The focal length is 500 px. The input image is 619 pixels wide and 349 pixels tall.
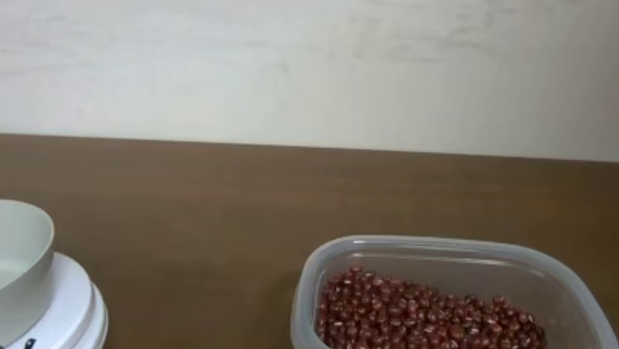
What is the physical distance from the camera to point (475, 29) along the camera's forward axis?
0.55 metres

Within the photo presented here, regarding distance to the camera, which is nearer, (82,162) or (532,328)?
(532,328)

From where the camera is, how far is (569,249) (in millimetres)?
435

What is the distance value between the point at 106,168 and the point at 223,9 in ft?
0.73

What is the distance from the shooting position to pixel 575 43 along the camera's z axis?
54.8 centimetres

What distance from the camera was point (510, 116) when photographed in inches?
23.21

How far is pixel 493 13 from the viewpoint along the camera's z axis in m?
0.54

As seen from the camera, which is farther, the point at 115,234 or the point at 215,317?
the point at 115,234

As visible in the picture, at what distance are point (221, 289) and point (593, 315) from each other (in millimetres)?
252

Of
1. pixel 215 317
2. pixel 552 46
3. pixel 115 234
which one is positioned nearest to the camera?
pixel 215 317

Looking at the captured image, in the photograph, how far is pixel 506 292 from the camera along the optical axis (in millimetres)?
307

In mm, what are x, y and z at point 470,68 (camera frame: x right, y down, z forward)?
(183, -120, 571)

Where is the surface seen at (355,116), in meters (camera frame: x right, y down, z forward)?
(0.056, -0.070, 0.608)

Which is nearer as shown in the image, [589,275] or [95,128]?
[589,275]

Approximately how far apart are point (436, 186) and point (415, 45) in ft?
0.53

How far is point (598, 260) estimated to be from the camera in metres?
0.42

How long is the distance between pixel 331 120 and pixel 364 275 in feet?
1.10

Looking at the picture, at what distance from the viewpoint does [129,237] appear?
1.461ft

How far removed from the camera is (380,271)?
1.024ft

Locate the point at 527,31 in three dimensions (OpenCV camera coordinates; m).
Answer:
(0.238, -0.156, 0.547)

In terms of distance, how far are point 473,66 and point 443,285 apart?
0.34 m

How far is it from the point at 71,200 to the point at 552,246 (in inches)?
18.25

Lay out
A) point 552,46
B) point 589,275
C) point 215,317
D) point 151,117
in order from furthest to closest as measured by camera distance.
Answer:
point 151,117 > point 552,46 > point 589,275 > point 215,317
